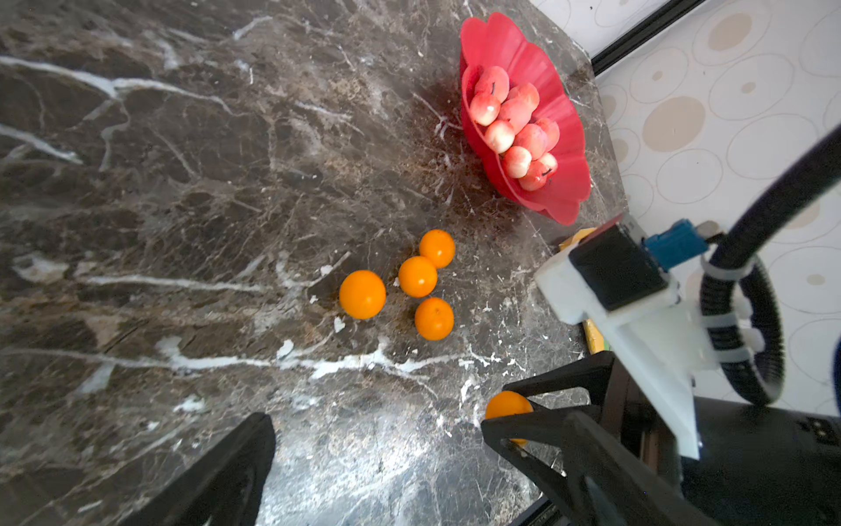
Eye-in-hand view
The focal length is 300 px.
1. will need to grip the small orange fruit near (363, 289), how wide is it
3.2 cm.
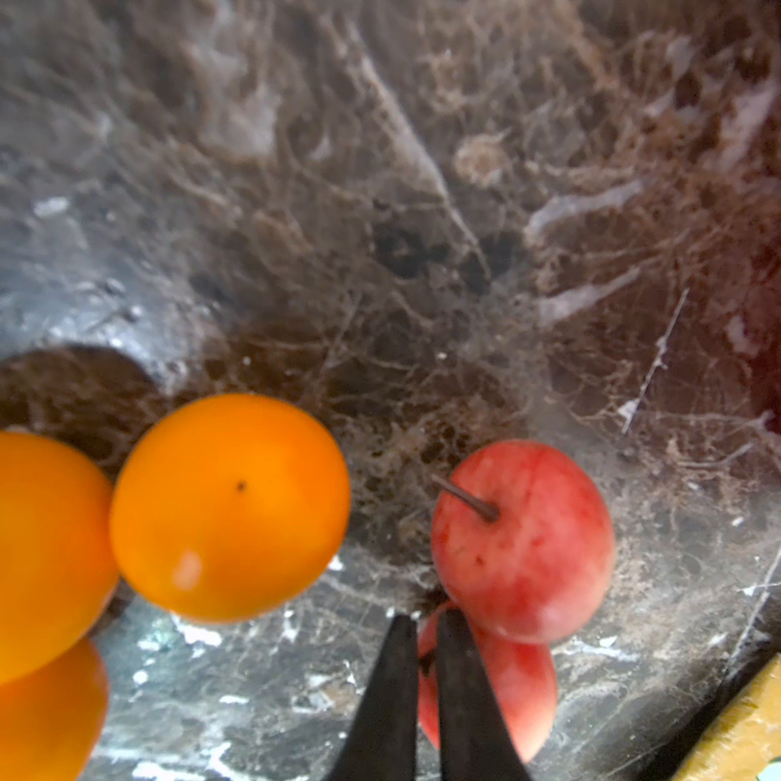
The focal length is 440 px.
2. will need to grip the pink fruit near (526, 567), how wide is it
3.3 cm.
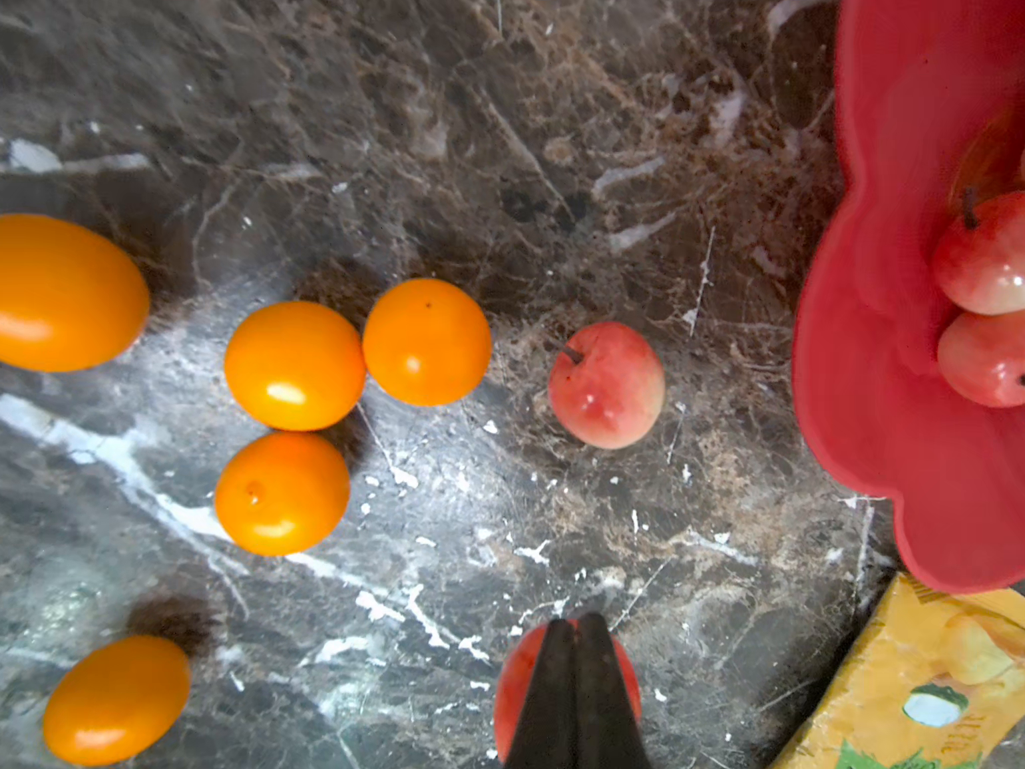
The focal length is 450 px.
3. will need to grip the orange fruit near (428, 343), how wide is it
3.3 cm.
